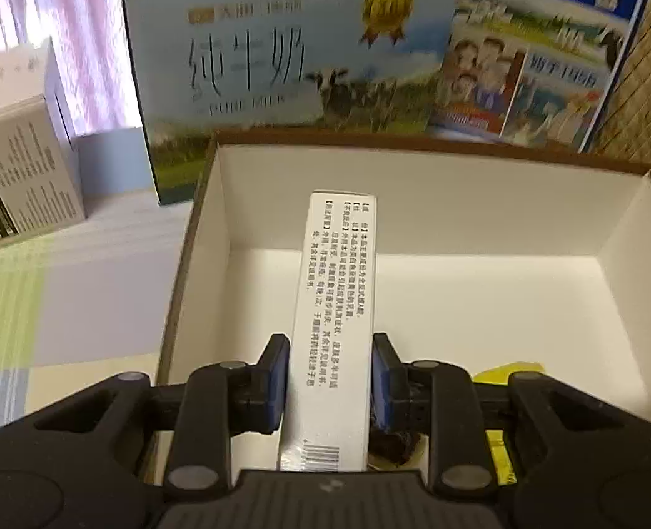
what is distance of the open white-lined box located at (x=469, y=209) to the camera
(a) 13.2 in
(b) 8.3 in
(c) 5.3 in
a
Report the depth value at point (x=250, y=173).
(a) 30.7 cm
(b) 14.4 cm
a
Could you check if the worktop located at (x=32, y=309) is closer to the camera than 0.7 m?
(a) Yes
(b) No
a
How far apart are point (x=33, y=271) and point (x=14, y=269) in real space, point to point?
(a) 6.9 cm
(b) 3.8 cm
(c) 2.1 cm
c
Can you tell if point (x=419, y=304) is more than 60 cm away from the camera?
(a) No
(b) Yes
a
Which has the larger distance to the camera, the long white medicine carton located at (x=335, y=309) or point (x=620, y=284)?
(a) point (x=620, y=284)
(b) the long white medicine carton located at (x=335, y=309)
a
